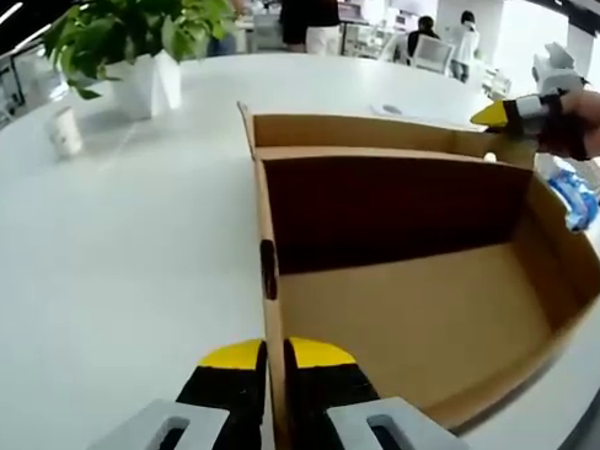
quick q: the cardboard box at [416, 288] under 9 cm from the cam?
no
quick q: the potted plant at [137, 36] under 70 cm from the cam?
yes
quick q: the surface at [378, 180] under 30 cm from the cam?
yes
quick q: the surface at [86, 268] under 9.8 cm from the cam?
no
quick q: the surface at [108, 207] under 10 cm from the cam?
no
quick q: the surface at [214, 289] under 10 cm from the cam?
no
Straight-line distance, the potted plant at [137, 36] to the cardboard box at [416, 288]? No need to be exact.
about 49 cm
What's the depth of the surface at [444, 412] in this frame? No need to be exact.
about 13 cm
